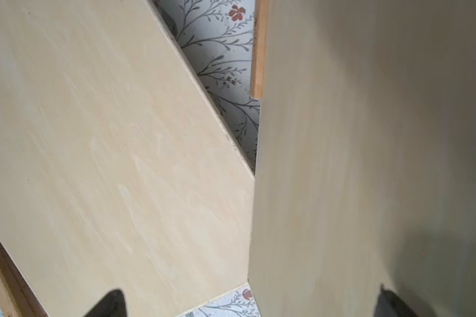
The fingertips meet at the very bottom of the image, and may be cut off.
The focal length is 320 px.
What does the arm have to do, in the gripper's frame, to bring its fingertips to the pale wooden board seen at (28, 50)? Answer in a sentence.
Move 0.208 meters to the left, 0.016 meters up and 0.227 meters forward.

